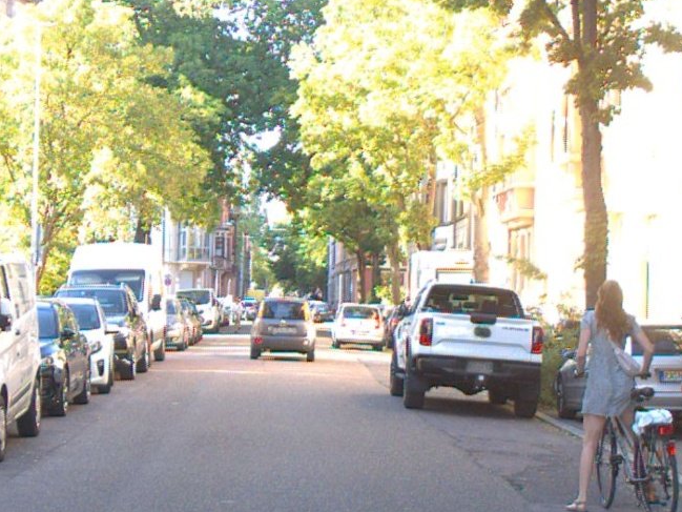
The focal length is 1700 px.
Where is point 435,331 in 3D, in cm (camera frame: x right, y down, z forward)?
(132, 103, 2428)

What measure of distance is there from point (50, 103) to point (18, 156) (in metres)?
3.33

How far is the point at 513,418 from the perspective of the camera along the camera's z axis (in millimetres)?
23686

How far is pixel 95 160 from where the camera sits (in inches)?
2018

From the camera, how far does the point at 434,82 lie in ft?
130

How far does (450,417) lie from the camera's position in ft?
75.6

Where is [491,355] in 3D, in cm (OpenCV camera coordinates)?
(211, 135, 2433)

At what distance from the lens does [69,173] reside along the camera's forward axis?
5289cm

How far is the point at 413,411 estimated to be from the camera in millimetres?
23918

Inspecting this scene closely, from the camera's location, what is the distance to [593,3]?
28.1 meters

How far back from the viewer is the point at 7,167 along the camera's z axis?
183 feet

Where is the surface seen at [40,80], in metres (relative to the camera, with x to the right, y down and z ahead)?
(-9.49, -5.28, 53.13)

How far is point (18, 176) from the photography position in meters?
55.6
